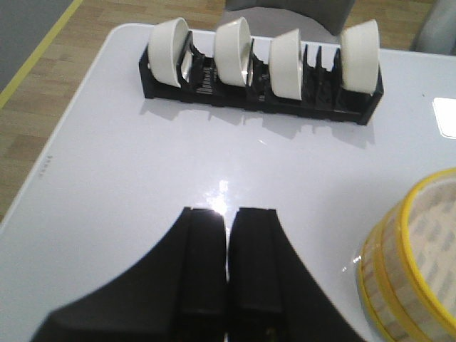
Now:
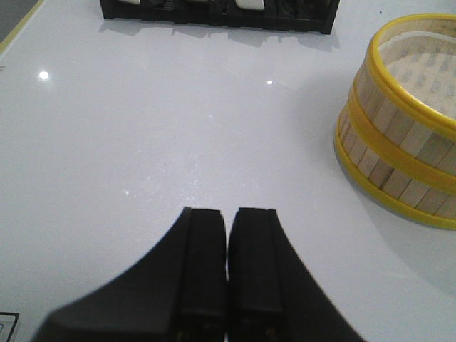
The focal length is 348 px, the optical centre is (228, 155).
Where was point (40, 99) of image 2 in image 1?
[86, 199]
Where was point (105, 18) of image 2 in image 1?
[145, 97]
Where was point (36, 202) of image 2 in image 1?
hidden
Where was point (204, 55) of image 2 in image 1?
[238, 148]
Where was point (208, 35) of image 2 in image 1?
[243, 122]
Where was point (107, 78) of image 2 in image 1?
[147, 175]
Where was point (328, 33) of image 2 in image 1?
[365, 124]
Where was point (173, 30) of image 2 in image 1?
[210, 113]
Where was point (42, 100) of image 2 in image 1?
[88, 200]
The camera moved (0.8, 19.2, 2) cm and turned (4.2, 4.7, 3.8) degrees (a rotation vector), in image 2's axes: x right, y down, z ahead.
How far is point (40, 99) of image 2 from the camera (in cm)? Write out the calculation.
Match in image 1: (86, 199)
Lens distortion: small
With the camera's turn undone = (86, 199) rotated by (-4.2, -4.7, -3.8) degrees = (54, 238)
Disparity in y = 238 − 99 = 139 px
Pixels from centre = 238 − 155 = 83 px
Depth = (focal length × move down − pixels from centre × move ahead) / disparity = (348 × 19.2 − 83 × 2) / 139 = (6681.6 − 166) / 139 = 6515.6 / 139 = 46.9 cm
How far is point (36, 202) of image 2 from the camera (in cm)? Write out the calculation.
Match in image 1: hidden, so can't triangulate
Depth by eye ≈ 36.3 cm
